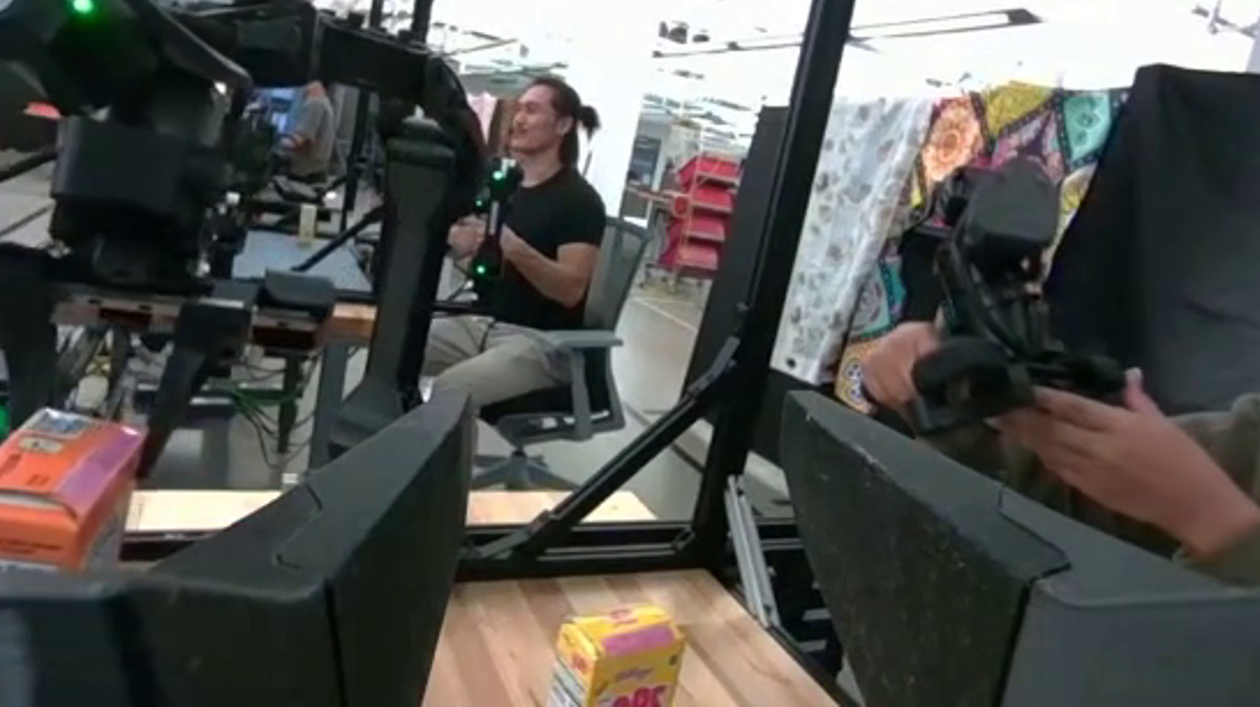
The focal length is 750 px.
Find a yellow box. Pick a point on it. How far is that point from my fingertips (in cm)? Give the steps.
Where the fingertips would meet: at (638, 428), depth ≈ 11.0 cm
Yellow box: at (618, 650), depth ≈ 46.9 cm
Ahead = object depth - fingertip depth = 46.9 - 11.0 = 35.9 cm
Right of the fingertips ≈ 2.1 cm
Down from the fingertips ≈ 20.3 cm
Straight-line distance = sqrt(ahead^2 + right^2 + down^2) = sqrt(35.9^2 + 2.1^2 + 20.3^2) = 41.3 cm
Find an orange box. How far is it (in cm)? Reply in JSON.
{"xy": [33, 514], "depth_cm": 24.2}
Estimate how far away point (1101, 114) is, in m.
1.878
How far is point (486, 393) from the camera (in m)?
2.326
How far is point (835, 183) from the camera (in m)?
3.190
